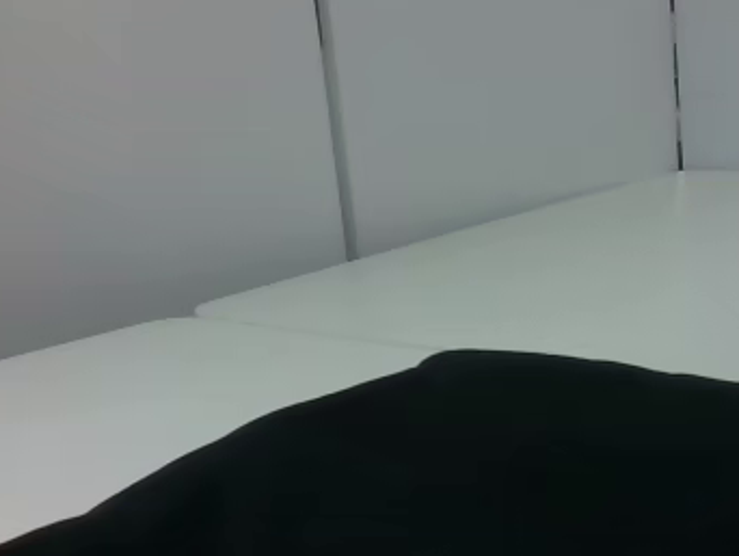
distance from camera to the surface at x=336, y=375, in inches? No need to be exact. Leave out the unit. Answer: 27
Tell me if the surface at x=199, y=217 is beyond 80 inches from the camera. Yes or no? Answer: no
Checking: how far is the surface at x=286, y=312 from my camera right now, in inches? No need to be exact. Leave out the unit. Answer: 34
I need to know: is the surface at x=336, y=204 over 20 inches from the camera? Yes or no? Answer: yes
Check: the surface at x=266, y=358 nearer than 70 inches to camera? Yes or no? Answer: yes
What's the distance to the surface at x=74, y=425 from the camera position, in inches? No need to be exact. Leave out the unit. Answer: 26
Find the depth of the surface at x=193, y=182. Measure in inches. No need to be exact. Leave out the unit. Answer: 40
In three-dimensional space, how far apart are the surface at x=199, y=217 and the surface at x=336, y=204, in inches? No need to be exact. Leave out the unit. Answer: 5
